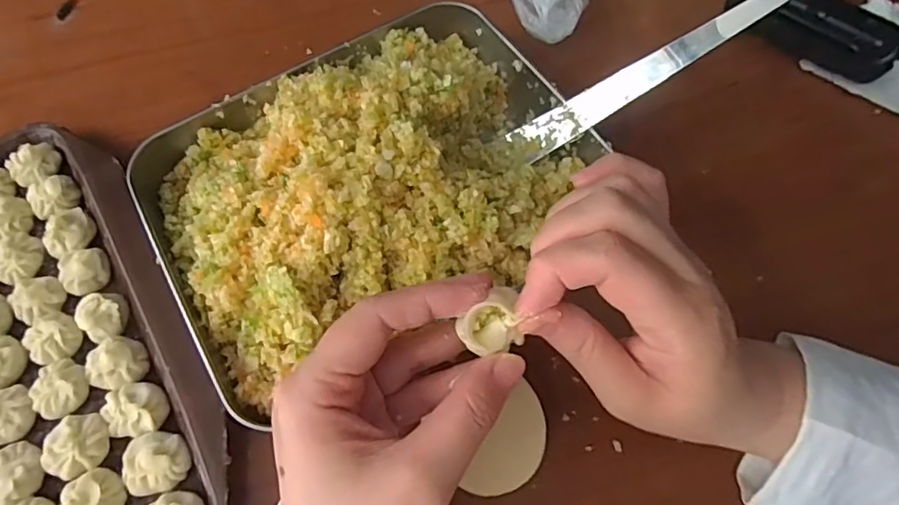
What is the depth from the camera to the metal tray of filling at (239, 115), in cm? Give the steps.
Edge pixels: (183, 322), (516, 47)
Physical span across the view ≈ 25.5 cm
Apparent span = √((516 - 183)² + (322 - 47)²) = 432 px
Focal length ≈ 560 px
Distance from the camera = focal length × physical span / apparent span = 560 × 25.5 / 432 = 33.1 cm
